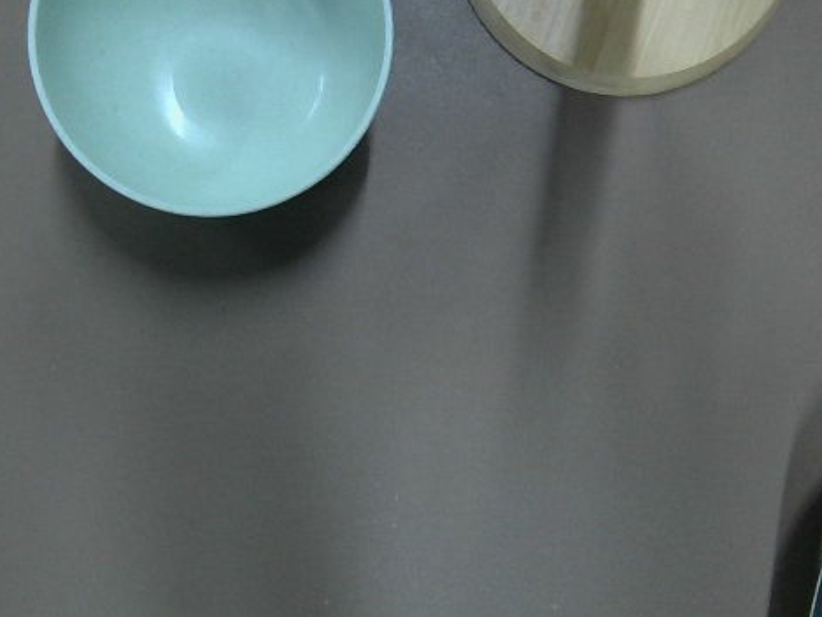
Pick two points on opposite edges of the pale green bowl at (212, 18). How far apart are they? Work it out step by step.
Physical span ≈ 13.3 cm
Edges: (28, 46), (391, 46)
Apparent span = 391 − 28 = 363 px
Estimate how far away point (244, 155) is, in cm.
33.9
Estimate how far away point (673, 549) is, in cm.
35.0
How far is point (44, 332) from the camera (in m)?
0.35
